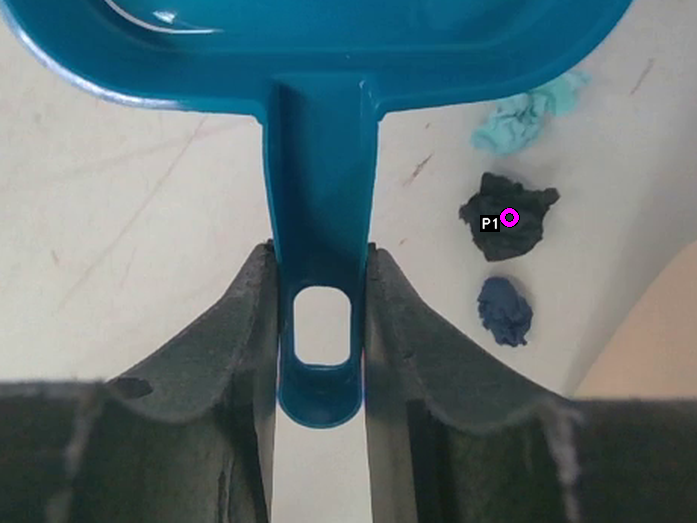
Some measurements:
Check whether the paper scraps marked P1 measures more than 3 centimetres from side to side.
Yep
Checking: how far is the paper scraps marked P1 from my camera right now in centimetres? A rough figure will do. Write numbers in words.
Thirty-four centimetres
